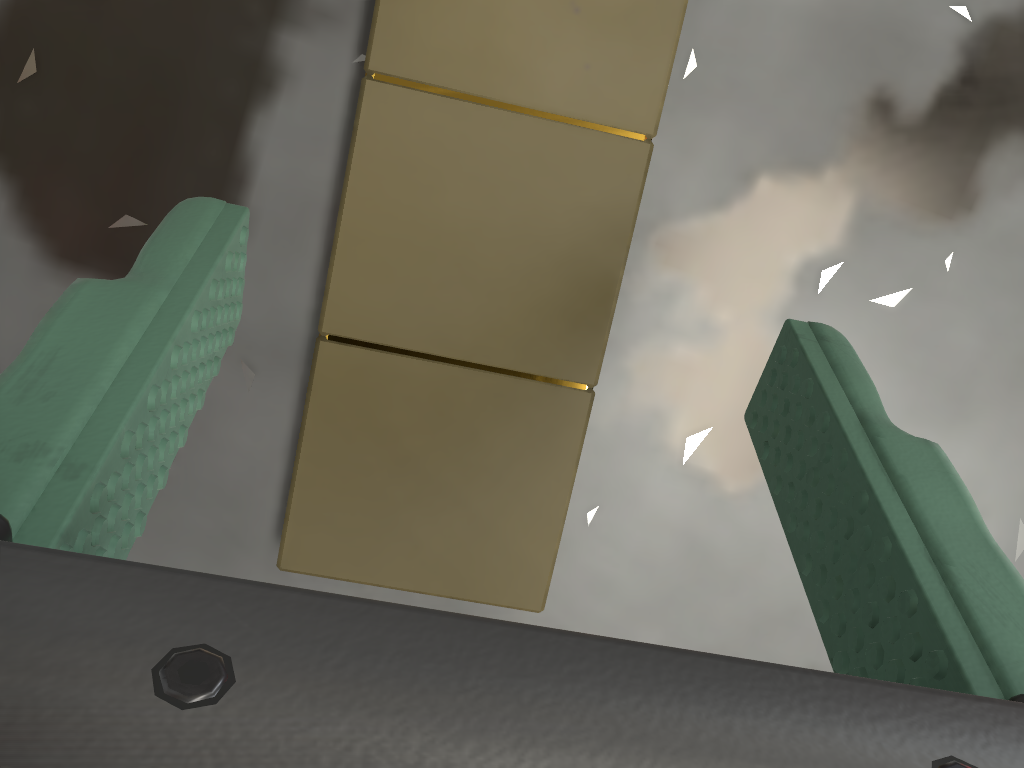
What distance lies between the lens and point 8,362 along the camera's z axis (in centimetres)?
20.6

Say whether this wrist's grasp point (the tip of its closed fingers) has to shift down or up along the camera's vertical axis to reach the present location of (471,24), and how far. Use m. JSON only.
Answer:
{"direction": "up", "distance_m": 0.061}

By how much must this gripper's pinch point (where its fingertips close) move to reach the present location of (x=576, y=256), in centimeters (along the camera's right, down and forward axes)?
(1.3, -1.6, 5.0)

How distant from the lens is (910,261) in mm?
217

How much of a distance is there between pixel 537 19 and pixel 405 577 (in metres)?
0.121

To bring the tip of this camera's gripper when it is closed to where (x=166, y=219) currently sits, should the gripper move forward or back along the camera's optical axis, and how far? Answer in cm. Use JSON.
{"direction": "back", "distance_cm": 2.0}

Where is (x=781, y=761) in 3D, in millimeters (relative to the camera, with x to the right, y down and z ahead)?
(17, 24, 62)

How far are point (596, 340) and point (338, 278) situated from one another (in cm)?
5.6

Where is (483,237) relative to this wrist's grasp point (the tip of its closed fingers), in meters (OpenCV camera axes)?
(-0.006, -0.020, 0.047)

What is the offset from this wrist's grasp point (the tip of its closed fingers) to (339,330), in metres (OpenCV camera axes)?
(-0.036, -0.001, 0.049)

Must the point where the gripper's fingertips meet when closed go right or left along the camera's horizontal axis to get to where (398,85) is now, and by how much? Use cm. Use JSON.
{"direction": "left", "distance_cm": 2.3}

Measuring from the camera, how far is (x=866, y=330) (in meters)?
0.219

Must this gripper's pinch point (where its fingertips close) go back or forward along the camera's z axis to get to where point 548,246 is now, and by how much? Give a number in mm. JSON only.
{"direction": "forward", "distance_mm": 49}

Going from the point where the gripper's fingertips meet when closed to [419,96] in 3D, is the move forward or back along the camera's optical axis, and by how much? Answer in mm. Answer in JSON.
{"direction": "forward", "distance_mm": 40}

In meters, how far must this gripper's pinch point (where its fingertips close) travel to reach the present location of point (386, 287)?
0.055

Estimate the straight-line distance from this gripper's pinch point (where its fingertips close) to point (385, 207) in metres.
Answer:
0.057

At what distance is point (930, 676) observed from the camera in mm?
98

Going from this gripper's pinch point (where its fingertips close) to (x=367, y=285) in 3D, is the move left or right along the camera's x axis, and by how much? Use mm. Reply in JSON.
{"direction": "left", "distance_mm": 30}

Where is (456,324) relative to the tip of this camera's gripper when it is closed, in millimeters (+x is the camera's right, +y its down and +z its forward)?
(-12, -2, 51)

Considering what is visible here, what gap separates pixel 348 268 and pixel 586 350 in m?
0.053
